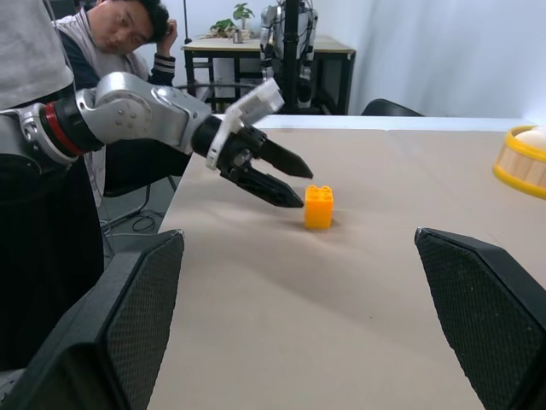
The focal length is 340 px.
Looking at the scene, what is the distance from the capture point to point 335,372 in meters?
0.230

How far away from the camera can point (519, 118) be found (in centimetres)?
81.5

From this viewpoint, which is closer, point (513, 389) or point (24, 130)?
point (513, 389)

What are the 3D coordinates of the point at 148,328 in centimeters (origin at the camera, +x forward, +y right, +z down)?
(7.4, -2.7, 2.7)

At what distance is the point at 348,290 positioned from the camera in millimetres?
298

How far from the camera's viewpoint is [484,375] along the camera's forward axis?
0.234 ft

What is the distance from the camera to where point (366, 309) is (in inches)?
10.98

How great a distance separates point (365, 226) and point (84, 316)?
1.166 feet

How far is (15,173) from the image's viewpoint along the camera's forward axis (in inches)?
12.62

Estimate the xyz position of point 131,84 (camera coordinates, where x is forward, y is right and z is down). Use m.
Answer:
(0.325, -0.133, -0.116)

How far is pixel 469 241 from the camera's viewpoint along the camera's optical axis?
3.19 inches

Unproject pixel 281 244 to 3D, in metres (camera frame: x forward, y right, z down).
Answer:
(0.354, 0.013, 0.042)

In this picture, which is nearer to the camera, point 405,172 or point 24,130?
point 24,130

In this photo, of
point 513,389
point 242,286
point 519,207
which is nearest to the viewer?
point 513,389

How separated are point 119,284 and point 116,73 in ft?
1.060

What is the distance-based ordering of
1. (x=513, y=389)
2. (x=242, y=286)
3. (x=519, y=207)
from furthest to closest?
1. (x=519, y=207)
2. (x=242, y=286)
3. (x=513, y=389)

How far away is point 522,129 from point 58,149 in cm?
65.5

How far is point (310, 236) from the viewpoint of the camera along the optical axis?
36.9cm

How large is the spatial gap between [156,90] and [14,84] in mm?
362

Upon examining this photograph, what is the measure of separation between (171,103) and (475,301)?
0.330 meters

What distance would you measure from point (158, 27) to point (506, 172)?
102.4cm

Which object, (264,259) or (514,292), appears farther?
(264,259)

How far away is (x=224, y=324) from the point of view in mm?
265
